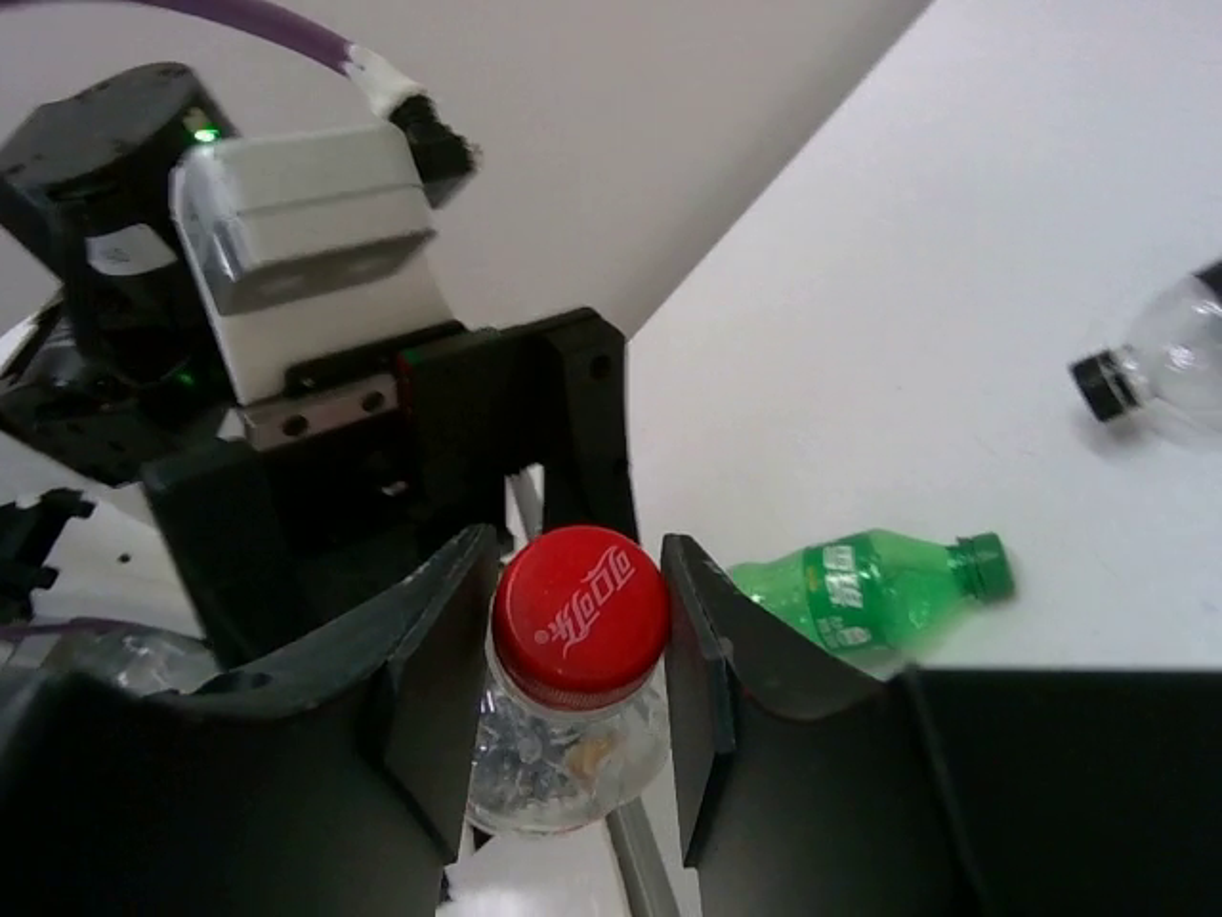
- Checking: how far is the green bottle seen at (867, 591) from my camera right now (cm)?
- Approximately 37.5 cm.
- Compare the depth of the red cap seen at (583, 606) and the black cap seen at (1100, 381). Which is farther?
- The more distant is the black cap.
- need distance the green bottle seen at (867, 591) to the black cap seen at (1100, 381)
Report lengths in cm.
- It's about 14.7 cm.
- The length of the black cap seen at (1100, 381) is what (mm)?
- It comes to about 31 mm.
